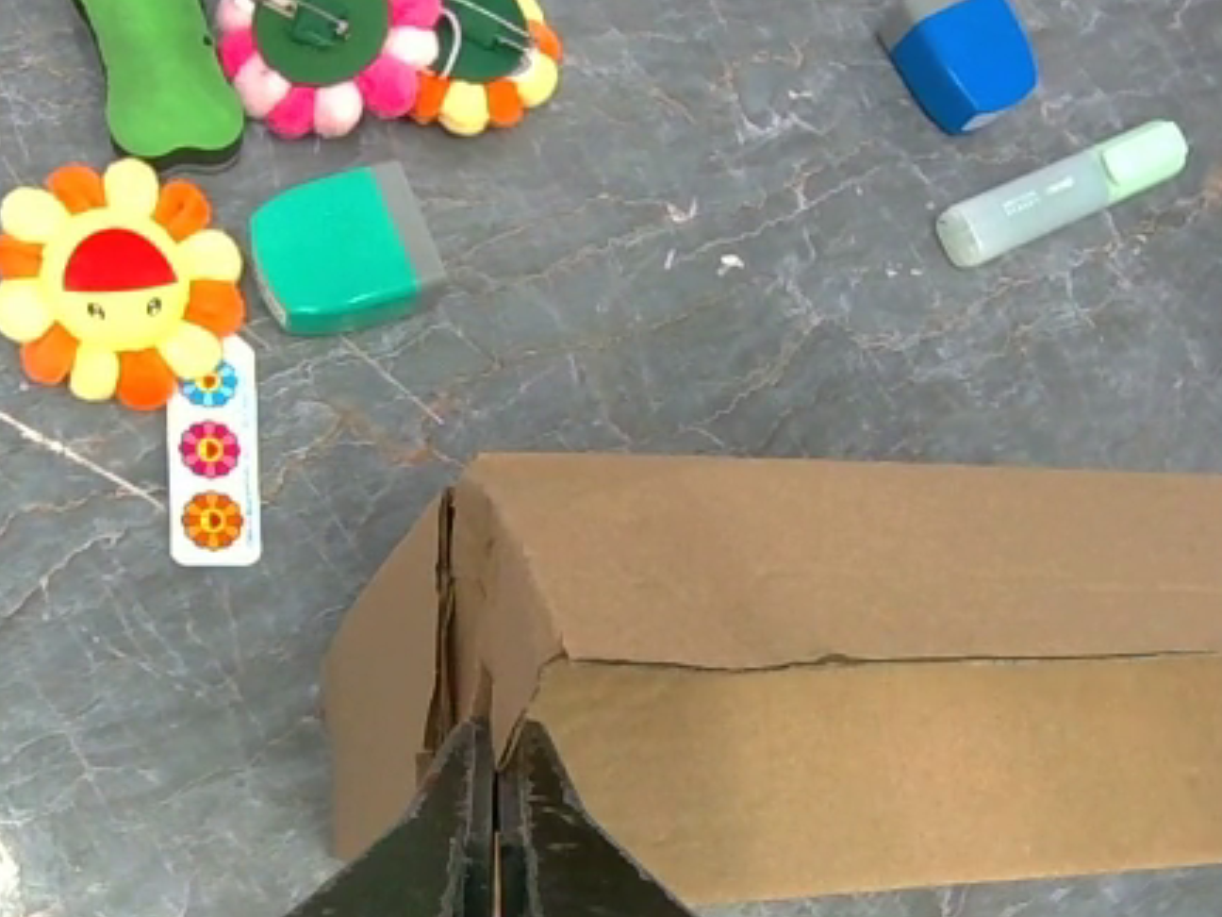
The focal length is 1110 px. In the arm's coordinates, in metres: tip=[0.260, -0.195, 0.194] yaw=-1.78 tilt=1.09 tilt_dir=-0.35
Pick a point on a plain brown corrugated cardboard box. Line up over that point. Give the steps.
Plain brown corrugated cardboard box: at (725, 643)
Going straight down, the gripper lands at: (357, 790)
Offset right in the image ~ 0.022 m
Offset up in the image ~ 0.012 m
Image right, in the arm's axes = (cos(yaw), sin(yaw)) = (cos(-1.78), sin(-1.78)) = (-0.208, -0.978)
Image up, in the arm's axes = (-sin(yaw), cos(yaw)) = (0.978, -0.208)
Move = offset right * image right + offset up * image up = 0.022 * (-0.208, -0.978) + 0.012 * (0.978, -0.208) = (0.007, -0.024) m
Goal = tip + move = (0.260, -0.195) + (0.007, -0.024) = (0.267, -0.219) m
Length of the move = sqrt(0.007**2 + (-0.024)**2) = 0.025 m
Lined up already (within 0.02 m)? 0.025 >= 0.02, so no
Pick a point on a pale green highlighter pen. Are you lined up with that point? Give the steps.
Pale green highlighter pen: at (1014, 213)
Going straight down, the gripper lands at: (357, 790)
Offset right in the image ~ 0.236 m
Offset up in the image ~ 0.211 m
Image right, in the arm's axes = (cos(yaw), sin(yaw)) = (cos(-1.78), sin(-1.78)) = (-0.208, -0.978)
Image up, in the arm's axes = (-sin(yaw), cos(yaw)) = (0.978, -0.208)
Move = offset right * image right + offset up * image up = 0.236 * (-0.208, -0.978) + 0.211 * (0.978, -0.208) = (0.157, -0.275) m
Goal = tip + move = (0.260, -0.195) + (0.157, -0.275) = (0.417, -0.470) m
Length of the move = sqrt(0.157**2 + (-0.275)**2) = 0.317 m
Lined up (within 0.02 m)? 0.317 >= 0.02, so no
